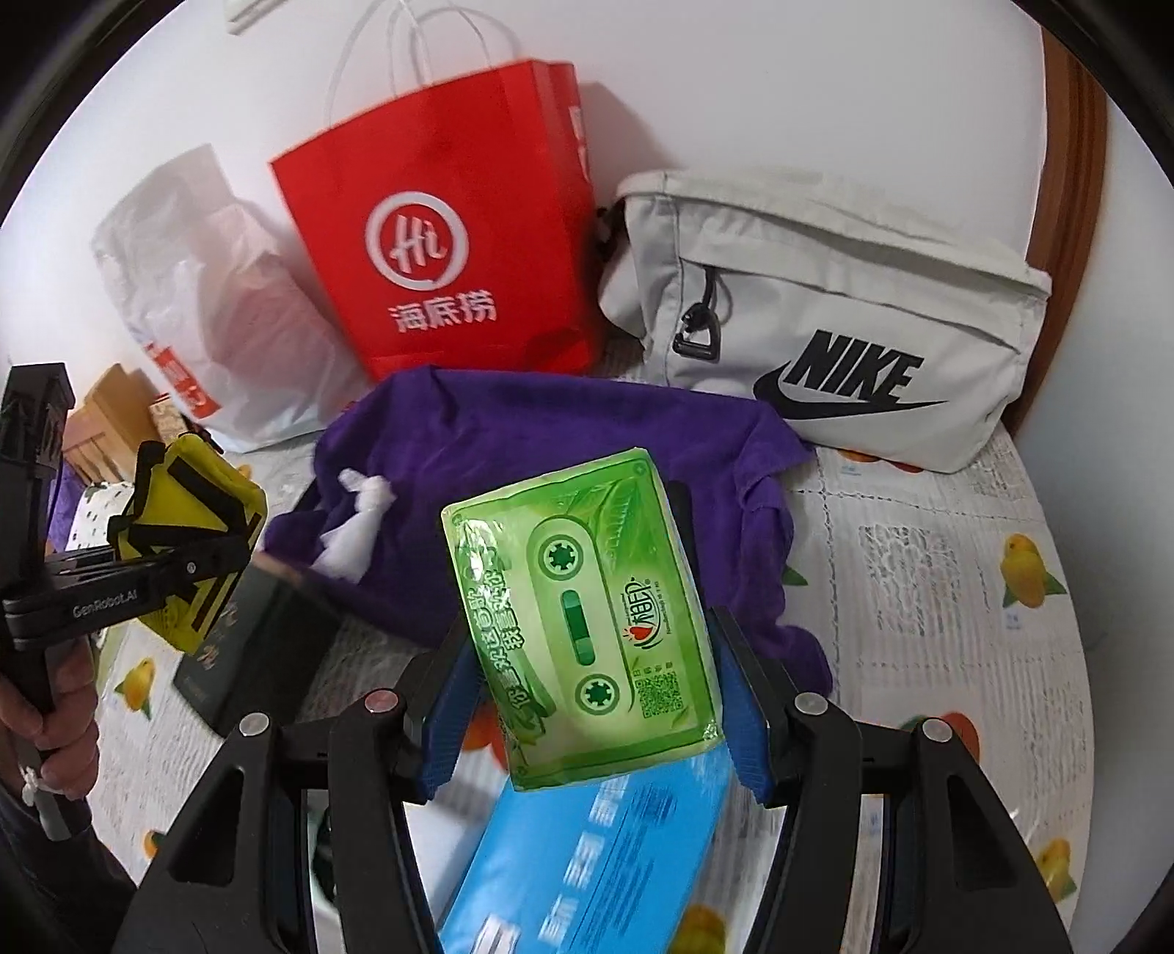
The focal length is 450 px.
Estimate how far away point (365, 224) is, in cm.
26.5
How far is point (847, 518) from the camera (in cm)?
27.4
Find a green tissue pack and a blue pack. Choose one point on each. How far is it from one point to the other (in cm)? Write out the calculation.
Green tissue pack: pixel (588, 632), depth ≈ 9.7 cm
Blue pack: pixel (588, 867), depth ≈ 12.8 cm
Difference in the image plane ≈ 10.8 cm
Depth difference = 12.8 - 9.7 = 3.1 cm
Total distance = sqrt(difference in the image plane^2 + depth difference^2) = sqrt(10.8^2 + 3.1^2) = 11.2 cm
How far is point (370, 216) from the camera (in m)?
0.260
